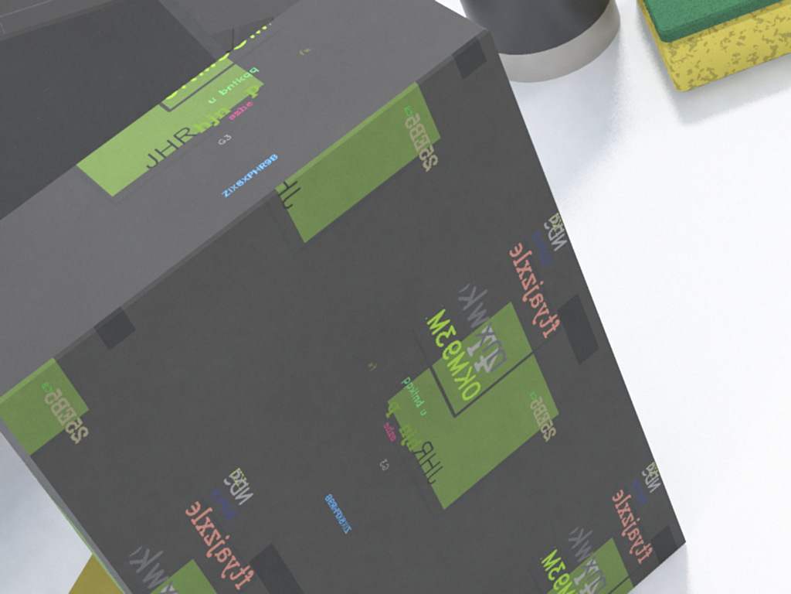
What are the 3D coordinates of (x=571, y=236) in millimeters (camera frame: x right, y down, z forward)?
(65, -22, 693)

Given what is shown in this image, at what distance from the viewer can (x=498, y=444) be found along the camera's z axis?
0.510m

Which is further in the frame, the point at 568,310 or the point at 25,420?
the point at 568,310

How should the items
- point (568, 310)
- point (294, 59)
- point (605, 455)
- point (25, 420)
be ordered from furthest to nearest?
point (605, 455) → point (568, 310) → point (294, 59) → point (25, 420)

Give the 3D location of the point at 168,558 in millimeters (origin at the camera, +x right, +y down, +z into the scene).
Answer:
(-56, 64, 459)

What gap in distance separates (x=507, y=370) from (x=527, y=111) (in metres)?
0.270

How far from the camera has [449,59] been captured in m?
0.440

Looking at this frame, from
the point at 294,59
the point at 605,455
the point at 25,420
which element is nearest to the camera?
the point at 25,420

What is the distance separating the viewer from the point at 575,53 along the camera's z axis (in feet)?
2.470

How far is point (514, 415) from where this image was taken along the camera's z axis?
508 mm

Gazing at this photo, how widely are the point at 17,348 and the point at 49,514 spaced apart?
0.277 m

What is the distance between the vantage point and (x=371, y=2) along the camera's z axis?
465 millimetres

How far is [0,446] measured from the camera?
2.360 ft

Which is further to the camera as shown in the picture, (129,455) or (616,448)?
(616,448)

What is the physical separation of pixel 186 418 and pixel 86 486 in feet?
0.092

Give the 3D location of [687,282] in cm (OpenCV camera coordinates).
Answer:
(10.2, -0.5, 65.7)

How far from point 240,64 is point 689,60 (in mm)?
292

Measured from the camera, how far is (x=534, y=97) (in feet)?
2.477

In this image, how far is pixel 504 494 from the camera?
52.1 centimetres

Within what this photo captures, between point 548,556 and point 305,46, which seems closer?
point 305,46

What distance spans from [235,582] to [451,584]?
0.075m

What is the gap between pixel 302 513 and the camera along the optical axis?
1.570ft
